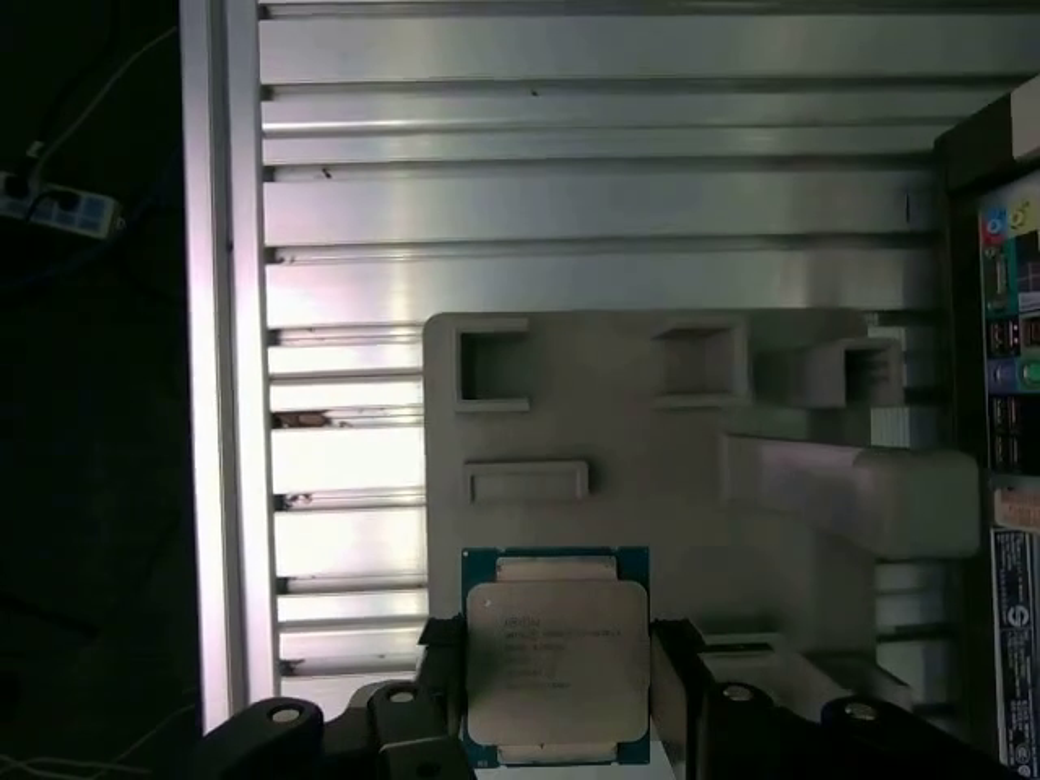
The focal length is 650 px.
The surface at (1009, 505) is 2.6cm above the table.
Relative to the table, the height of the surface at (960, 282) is 1.7cm.
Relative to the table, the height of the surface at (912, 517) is 14.4cm.
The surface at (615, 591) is 16.6cm above the table.
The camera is 31.2cm above the table.
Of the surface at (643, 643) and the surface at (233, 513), the surface at (233, 513) is lower.
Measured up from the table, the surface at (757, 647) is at 2.6cm.
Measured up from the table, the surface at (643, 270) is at 0.0cm.
